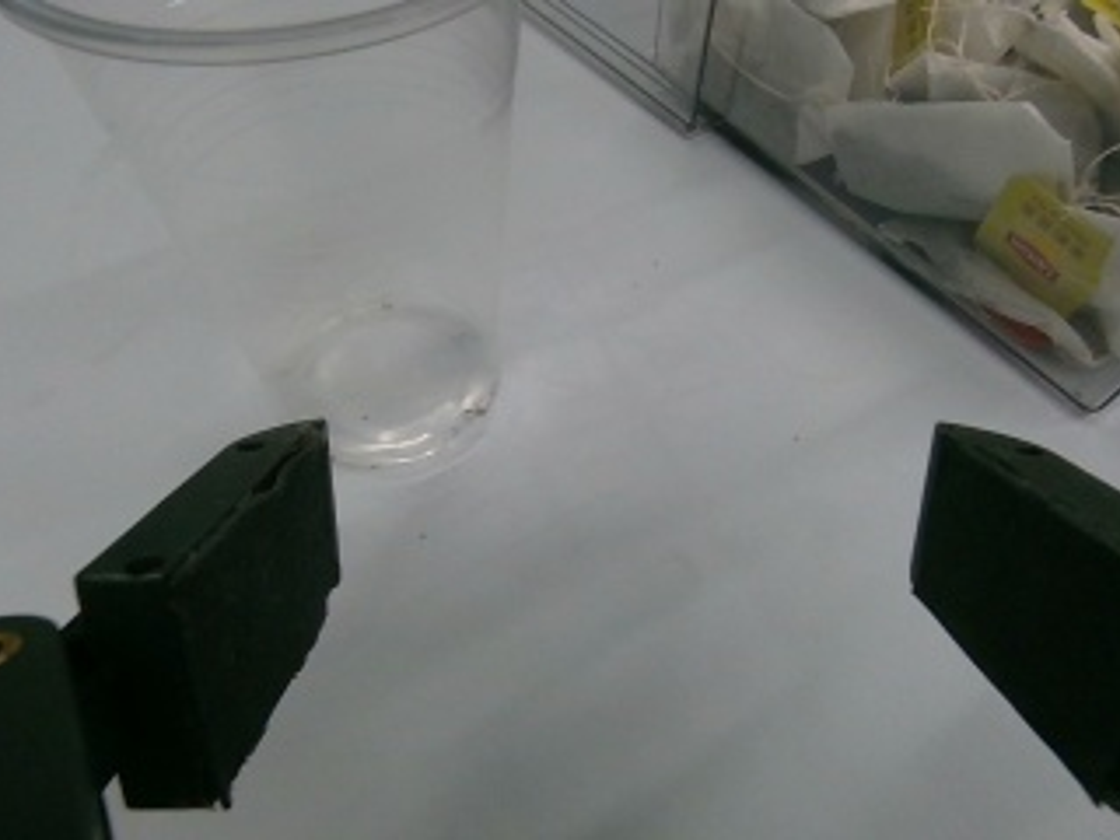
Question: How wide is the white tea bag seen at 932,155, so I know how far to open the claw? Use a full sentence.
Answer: The span of the white tea bag seen at 932,155 from edge to edge is 0.025 metres.

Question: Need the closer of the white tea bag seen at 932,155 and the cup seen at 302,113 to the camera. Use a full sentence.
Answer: Comparing the white tea bag seen at 932,155 and the cup seen at 302,113, the smaller distance from the camera belongs to the cup.

